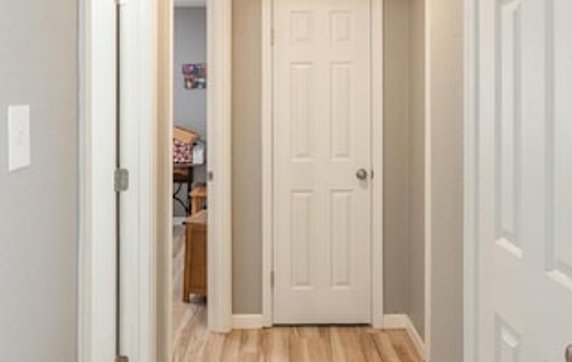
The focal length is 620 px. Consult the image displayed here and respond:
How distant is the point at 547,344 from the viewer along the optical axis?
122 centimetres

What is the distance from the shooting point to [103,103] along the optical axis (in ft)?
7.82

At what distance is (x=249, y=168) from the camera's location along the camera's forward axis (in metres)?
3.76

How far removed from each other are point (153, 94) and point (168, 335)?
41.5 inches

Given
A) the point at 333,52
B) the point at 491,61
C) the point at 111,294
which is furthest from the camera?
the point at 333,52

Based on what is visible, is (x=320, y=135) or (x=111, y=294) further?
(x=320, y=135)

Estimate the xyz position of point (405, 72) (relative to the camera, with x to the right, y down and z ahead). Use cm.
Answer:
(72, -65, 363)

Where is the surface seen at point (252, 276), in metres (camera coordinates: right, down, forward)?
(-0.19, 0.57, 3.83)

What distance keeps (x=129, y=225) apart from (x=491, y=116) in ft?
4.90

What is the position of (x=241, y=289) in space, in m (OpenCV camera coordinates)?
(-0.25, 0.65, 3.83)

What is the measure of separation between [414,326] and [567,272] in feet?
8.30

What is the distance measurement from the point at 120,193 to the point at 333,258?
1.70 m

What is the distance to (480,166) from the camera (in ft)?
5.10

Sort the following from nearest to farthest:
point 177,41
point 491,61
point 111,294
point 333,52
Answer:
point 491,61, point 111,294, point 333,52, point 177,41

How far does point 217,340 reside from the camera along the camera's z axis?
3.66 m

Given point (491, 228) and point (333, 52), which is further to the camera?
point (333, 52)

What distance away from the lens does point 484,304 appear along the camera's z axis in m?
1.57

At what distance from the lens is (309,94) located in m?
3.71

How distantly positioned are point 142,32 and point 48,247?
3.73 ft

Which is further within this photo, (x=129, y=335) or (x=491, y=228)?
(x=129, y=335)

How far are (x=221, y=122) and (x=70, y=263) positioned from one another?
6.67 ft

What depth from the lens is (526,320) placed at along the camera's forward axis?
4.30 feet

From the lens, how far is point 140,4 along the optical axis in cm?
239
